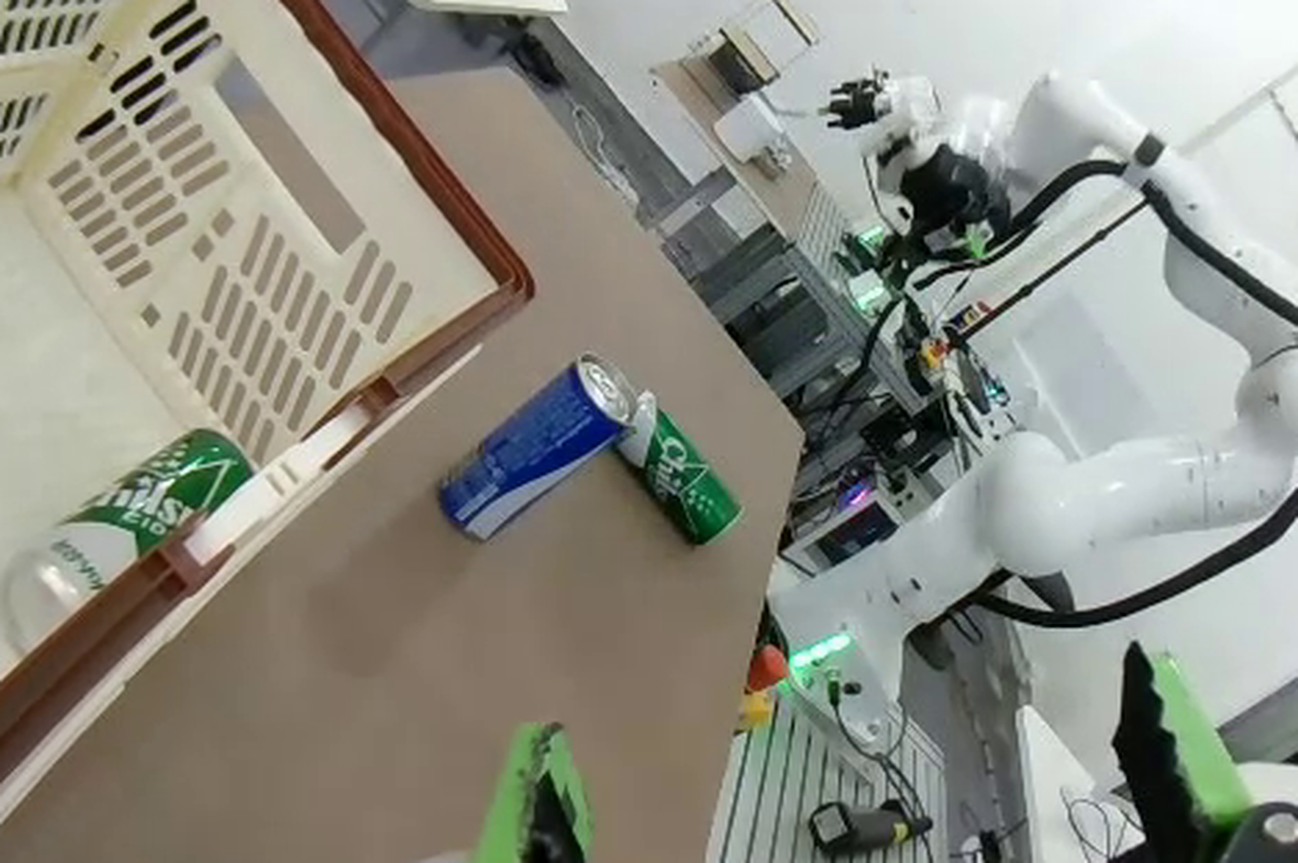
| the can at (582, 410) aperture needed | 0.050 m |
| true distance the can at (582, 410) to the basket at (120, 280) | 0.267 m |
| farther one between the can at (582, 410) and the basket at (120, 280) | The can |
